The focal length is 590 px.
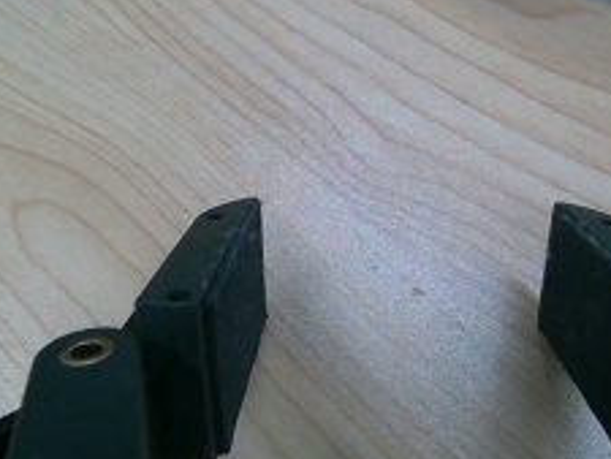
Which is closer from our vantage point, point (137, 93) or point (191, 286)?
point (191, 286)

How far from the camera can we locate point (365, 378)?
0.10 metres

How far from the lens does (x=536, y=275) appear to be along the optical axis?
0.11 m

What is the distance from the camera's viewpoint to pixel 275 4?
0.15 meters

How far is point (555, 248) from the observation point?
8.8 centimetres

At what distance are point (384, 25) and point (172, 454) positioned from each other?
0.361 ft

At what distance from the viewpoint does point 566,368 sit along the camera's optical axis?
9.4 centimetres

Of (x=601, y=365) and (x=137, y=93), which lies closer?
(x=601, y=365)

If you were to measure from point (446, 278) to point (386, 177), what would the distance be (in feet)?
0.08

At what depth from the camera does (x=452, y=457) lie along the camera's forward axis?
0.09 meters

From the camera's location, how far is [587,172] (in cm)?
11.9

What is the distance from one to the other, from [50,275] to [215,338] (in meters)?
0.06

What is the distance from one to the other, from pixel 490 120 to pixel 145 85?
78mm

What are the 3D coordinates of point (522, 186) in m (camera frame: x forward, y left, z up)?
(0.118, -0.045, 0.009)

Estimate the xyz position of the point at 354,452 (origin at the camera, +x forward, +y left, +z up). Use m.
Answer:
(0.096, -0.008, -0.036)

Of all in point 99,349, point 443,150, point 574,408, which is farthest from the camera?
point 443,150

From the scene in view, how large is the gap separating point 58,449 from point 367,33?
11.7cm

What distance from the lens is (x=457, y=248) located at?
11.2 centimetres

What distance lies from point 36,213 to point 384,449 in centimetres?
8.2

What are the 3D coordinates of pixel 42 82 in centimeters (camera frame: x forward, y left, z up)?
(14.0, 6.0, 3.4)

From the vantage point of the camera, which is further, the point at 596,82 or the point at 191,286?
the point at 596,82

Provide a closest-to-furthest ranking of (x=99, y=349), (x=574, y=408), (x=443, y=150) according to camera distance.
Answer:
(x=99, y=349), (x=574, y=408), (x=443, y=150)

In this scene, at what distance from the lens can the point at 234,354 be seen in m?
0.08
